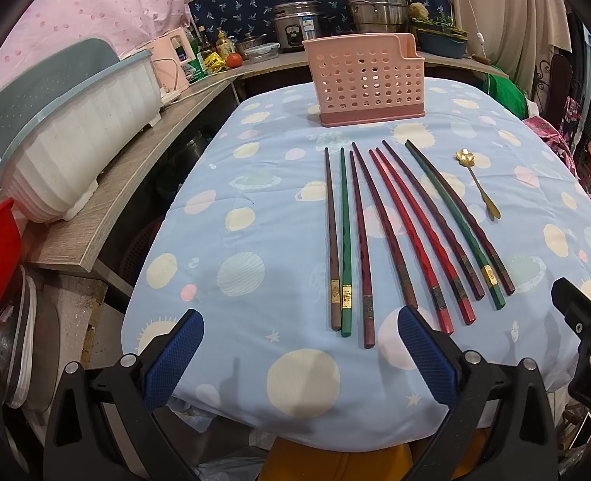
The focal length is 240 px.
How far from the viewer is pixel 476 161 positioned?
236 millimetres

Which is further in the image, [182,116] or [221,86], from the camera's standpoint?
[221,86]

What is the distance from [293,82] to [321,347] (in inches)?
35.59

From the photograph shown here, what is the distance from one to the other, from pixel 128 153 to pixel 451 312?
1.758ft

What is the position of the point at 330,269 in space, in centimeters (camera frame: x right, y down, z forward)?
(2.9, 2.5, 19.7)

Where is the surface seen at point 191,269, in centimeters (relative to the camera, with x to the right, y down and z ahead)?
(-10.9, 3.1, 23.1)

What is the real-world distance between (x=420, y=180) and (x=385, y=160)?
5.3 centimetres

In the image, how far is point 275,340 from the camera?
17.1cm

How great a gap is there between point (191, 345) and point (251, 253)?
13.5 centimetres

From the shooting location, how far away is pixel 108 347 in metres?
0.246

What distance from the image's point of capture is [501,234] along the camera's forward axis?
0.560ft

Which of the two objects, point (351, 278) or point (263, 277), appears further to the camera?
point (263, 277)

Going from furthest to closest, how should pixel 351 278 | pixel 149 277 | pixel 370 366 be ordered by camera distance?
pixel 149 277 > pixel 351 278 > pixel 370 366

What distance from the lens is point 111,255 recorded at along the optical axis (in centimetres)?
52.4

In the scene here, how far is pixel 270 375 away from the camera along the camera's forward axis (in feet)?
0.505

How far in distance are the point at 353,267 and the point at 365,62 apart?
11.40 inches

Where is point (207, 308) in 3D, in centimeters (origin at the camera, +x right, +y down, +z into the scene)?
(-8.0, 6.2, 20.0)

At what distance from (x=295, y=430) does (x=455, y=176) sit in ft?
0.985

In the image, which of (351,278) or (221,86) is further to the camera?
(221,86)

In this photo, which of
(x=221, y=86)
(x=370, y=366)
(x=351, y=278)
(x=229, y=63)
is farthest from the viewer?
(x=229, y=63)

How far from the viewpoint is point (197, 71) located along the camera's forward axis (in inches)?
28.28

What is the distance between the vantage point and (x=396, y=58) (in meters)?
0.250

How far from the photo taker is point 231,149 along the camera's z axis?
14.55 inches
